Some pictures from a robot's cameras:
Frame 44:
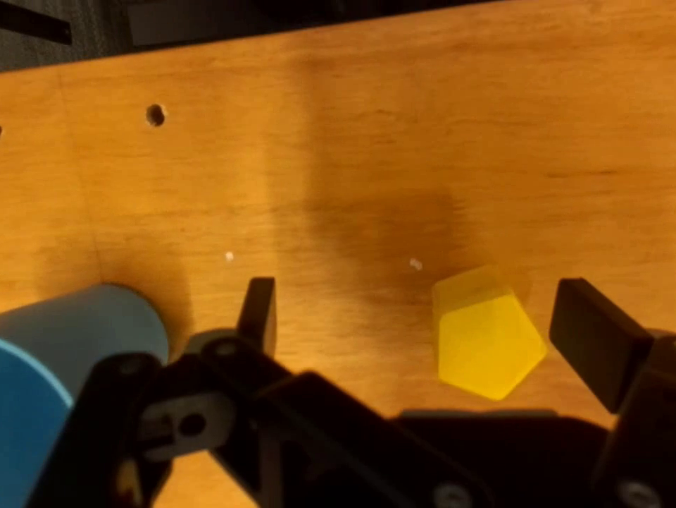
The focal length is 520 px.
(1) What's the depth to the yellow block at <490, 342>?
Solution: ~167 millimeters
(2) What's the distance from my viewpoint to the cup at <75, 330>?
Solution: ~184 millimeters
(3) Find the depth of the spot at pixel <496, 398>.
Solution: ~170 millimeters
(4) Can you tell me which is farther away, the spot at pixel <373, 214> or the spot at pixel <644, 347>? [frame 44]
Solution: The spot at pixel <373, 214>
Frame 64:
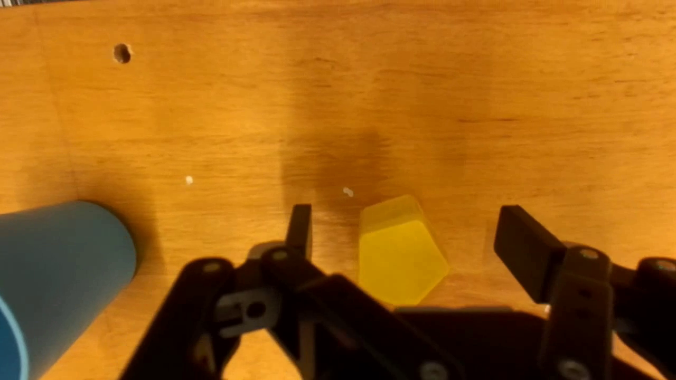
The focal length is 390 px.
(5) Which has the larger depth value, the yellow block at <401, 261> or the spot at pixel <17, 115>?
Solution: The spot at pixel <17, 115>
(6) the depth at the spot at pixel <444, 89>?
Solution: ~172 millimeters
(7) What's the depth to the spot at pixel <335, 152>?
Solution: ~183 millimeters
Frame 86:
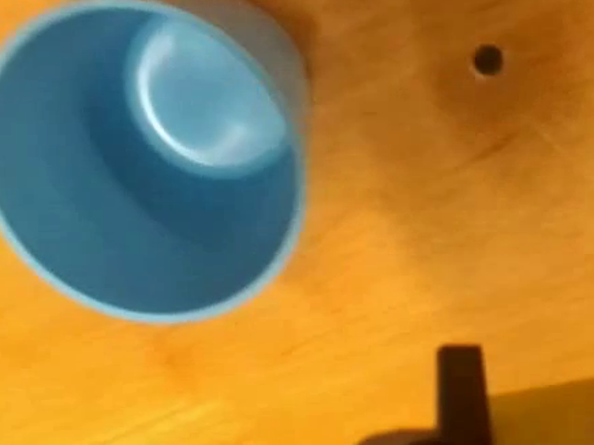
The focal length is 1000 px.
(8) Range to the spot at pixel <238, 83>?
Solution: ~296 millimeters
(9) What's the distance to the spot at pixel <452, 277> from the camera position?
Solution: ~313 millimeters
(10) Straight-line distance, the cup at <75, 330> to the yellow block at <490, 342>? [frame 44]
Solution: ~144 millimeters
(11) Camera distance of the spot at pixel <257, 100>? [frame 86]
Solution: ~296 millimeters
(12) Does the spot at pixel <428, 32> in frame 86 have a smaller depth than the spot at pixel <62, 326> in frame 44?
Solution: No
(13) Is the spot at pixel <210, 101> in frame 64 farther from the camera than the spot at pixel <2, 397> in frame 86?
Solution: No
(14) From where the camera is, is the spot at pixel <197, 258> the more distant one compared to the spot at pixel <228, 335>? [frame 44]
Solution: Yes
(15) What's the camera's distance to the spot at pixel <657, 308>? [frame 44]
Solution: ~205 millimeters
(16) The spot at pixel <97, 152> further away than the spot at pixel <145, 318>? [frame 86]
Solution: Yes
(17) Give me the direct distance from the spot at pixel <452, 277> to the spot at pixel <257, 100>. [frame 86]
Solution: ~81 millimeters
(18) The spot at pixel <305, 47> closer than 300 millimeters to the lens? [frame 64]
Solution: Yes
